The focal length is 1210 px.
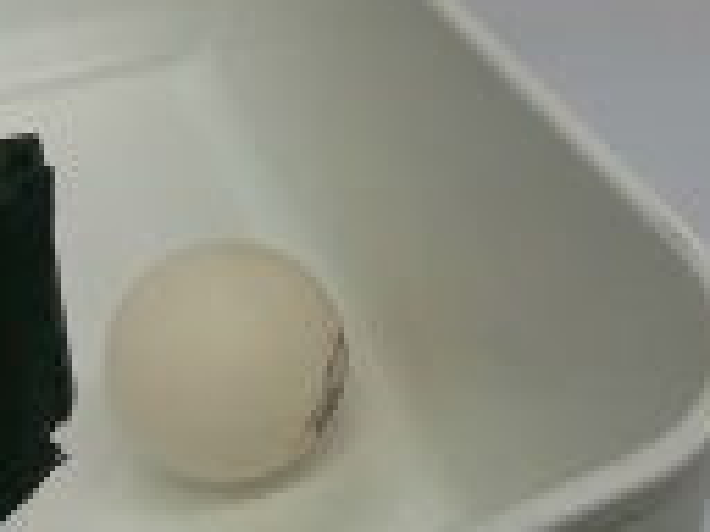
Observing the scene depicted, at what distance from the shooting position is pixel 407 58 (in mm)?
175

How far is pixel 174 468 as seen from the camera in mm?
211

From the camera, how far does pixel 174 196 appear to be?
0.957ft

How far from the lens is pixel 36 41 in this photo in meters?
0.337

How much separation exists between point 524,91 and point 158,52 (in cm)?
21.3

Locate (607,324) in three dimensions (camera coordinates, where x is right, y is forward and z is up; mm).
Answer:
(29, 134, -7)

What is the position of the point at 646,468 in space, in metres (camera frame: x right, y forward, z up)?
(0.023, 0.094, -0.016)

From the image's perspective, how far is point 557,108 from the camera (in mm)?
135

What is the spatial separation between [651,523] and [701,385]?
0.017 meters

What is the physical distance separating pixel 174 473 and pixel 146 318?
3.8 cm

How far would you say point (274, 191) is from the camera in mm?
281

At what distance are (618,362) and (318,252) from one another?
0.435 ft

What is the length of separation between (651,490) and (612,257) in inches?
1.51

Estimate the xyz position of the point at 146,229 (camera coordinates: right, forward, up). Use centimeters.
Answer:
(-4.6, 28.4, 0.9)

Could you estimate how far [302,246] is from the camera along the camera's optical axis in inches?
10.46

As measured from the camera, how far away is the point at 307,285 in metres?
0.212

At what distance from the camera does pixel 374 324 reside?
9.38 inches
